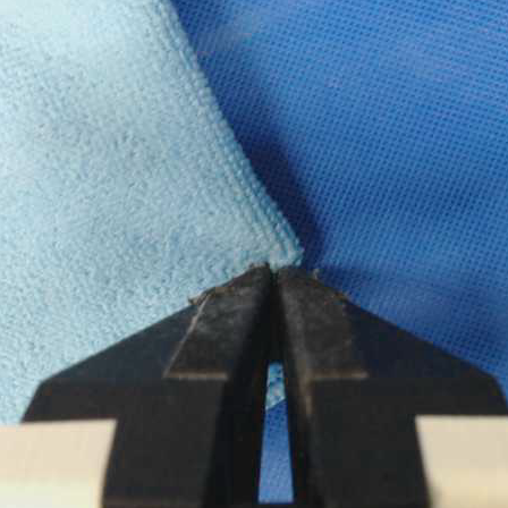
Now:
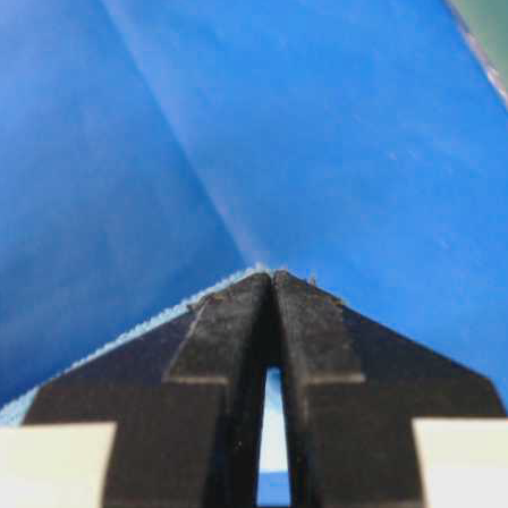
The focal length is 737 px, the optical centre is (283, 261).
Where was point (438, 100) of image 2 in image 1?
out of view
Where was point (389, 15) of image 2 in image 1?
out of view
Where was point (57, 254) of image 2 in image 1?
out of view
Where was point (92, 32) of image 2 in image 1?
out of view
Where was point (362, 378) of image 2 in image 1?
on the gripper
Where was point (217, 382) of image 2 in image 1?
on the gripper
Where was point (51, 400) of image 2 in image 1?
on the gripper
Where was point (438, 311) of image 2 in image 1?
out of view
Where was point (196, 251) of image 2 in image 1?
out of view
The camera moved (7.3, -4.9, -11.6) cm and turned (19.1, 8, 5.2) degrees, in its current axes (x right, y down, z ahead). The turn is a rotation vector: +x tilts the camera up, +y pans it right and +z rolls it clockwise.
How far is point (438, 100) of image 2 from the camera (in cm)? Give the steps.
Match in image 1: out of view, so can't triangulate
Depth ≈ 33.6 cm
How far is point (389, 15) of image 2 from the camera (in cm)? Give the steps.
Match in image 1: out of view, so can't triangulate
Depth ≈ 34.5 cm
